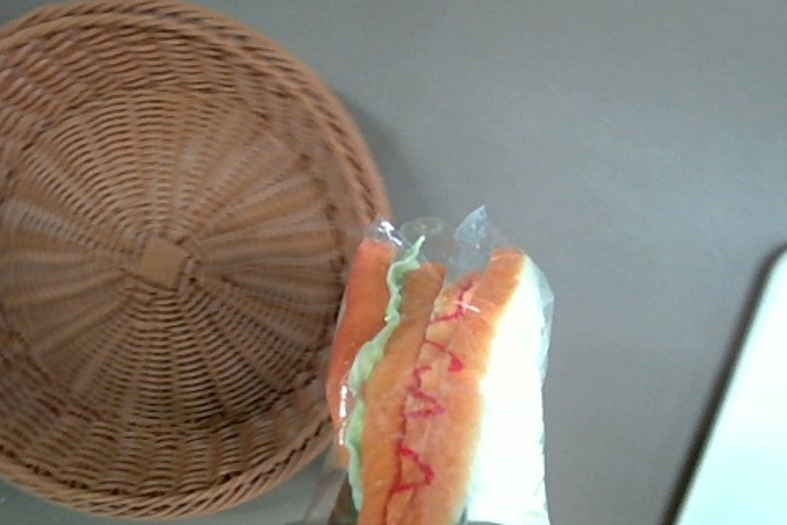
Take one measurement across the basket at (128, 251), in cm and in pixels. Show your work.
Actual span ≈ 28.9 cm
Opposite edges: (158, 0), (158, 519)
Apparent span = 519 - 0 = 519 px
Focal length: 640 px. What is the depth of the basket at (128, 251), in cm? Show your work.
Distance = focal length × actual span / apparent span = 640 × 28.9 / 519 = 35.6 cm
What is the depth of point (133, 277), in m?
0.39
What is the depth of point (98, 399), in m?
0.40
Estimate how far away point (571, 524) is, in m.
0.43
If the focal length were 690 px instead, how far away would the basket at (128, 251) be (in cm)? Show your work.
Distance = focal length × actual span / apparent span = 690 × 28.9 / 519 = 38.4 cm
